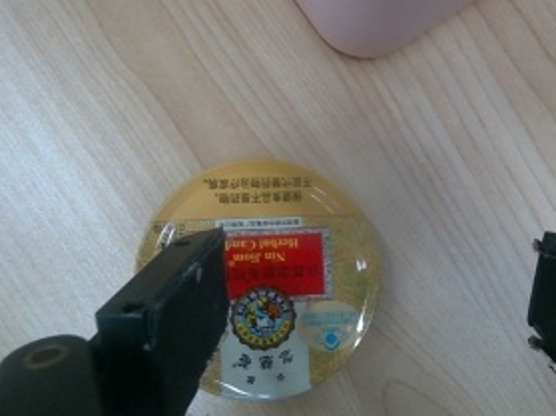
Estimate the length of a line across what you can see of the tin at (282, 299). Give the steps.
Actual size ≈ 6.9 cm
Edge pixels: (211, 167), (326, 379)
Size in the image = sqrt((326 - 211)^2 + (379 - 167)^2) = 241 px
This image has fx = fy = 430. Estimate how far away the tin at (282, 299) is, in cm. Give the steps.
Distance = focal length * actual size / size in the image = 430 * 6.9 / 241 = 12.3 cm
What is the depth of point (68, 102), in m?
0.141
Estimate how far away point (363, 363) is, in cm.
15.1
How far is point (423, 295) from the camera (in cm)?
15.6
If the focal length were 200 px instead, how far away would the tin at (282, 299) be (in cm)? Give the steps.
Distance = focal length * actual size / size in the image = 200 * 6.9 / 241 = 5.7 cm
